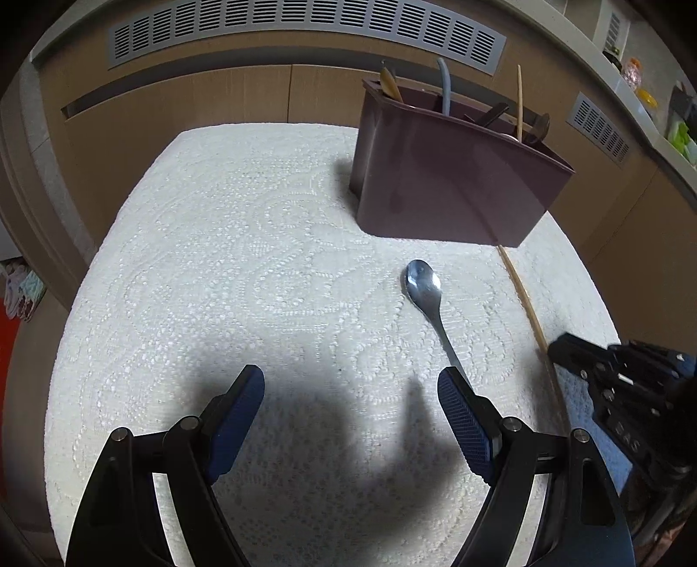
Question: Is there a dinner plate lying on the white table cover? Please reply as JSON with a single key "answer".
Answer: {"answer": "no"}

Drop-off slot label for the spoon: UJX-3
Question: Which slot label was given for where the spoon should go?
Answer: UJX-3

Question: From this vantage point, how far off is the spot at [417, 438]? Roughly is fine. Tell me briefly.
Answer: The camera is 12 centimeters from the spot at [417, 438].

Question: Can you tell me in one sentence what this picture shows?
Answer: A robot gripper reaches over a table with a white patterned cover, where some utensils lie near a dark purplish container holding more of them, with kitchen cabinets behind.

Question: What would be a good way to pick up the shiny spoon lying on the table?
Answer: Grip it by the handle.

Question: What's the distance from my viewpoint to the spot at [185, 331]? Roughly is fine. Tell me briefly.
Answer: Approximately 13 centimeters.

